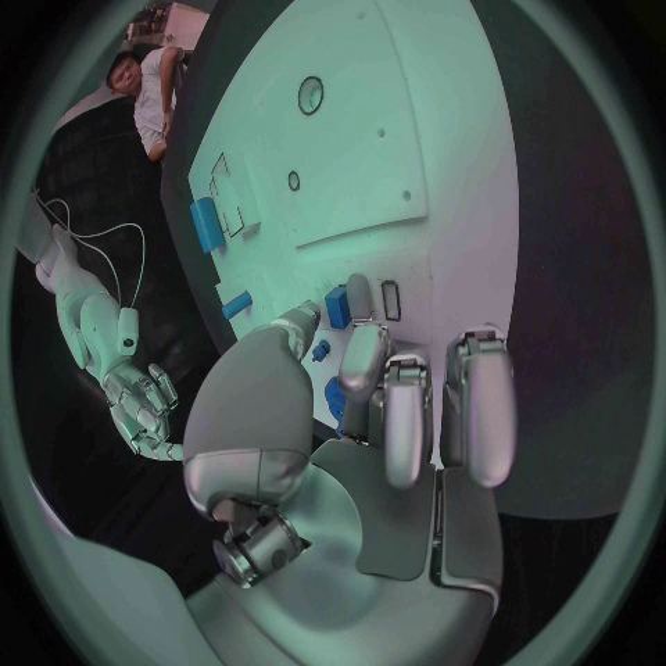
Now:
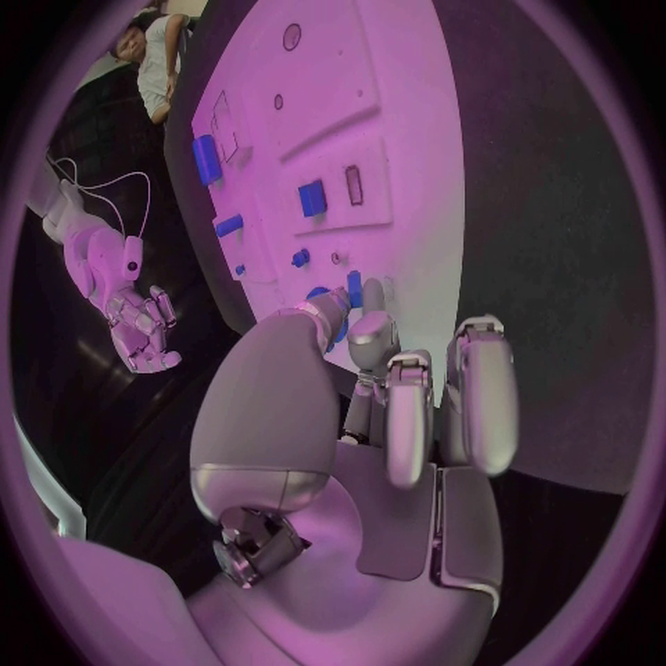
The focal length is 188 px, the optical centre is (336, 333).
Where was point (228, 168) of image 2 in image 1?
[232, 240]
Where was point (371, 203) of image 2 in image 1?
[409, 321]
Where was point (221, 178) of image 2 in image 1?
[224, 246]
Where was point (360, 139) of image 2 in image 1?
[400, 249]
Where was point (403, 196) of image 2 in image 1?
[444, 316]
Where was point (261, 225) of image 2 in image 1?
[273, 307]
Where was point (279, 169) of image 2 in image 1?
[295, 257]
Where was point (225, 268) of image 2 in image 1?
[230, 329]
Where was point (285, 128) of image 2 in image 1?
[303, 215]
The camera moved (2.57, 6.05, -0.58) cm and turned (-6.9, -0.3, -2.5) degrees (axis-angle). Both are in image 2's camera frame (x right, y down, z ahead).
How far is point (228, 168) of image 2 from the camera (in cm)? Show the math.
Match in image 1: (232, 240)
Lens distortion: too large to triangulate
Depth by eye: about 21.0 cm
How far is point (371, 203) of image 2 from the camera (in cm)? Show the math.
Match in image 1: (409, 321)
Lens distortion: too large to triangulate
Depth by eye: about 12.9 cm
